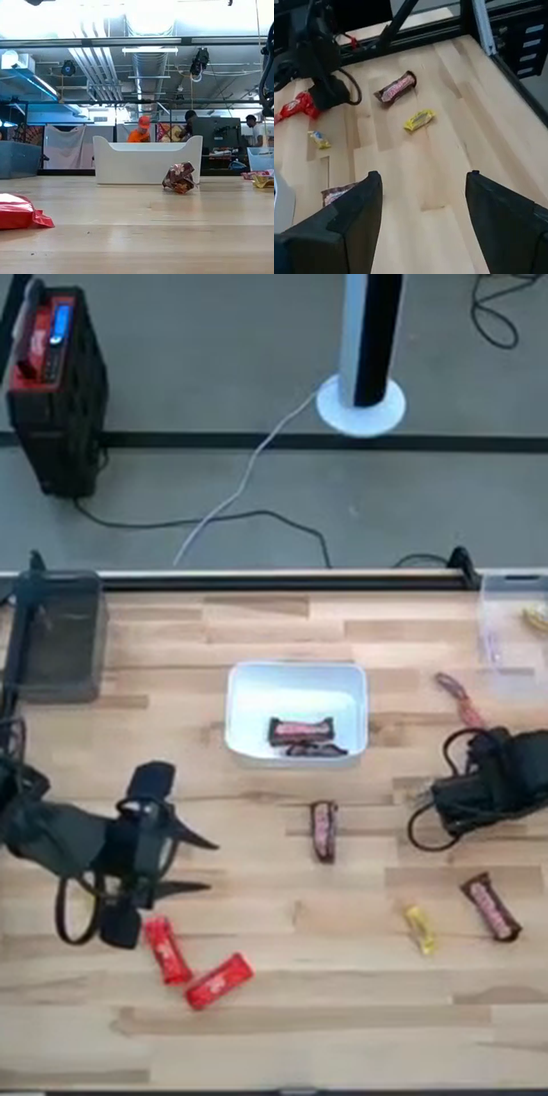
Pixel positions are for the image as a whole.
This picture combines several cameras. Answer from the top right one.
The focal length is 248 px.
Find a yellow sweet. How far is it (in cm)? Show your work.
Position in the image: (419, 120)
Edges: (404, 128), (433, 112)
Size in the image = sqrt((433 - 404)^2 + (128 - 112)^2) = 33 px
True size: about 6.1 cm
Distance = focal length * true size / size in the image = 248 * 6.1 / 33 = 45.8 cm
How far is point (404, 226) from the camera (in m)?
0.331
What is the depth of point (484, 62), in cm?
53.2
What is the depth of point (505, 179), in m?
0.350
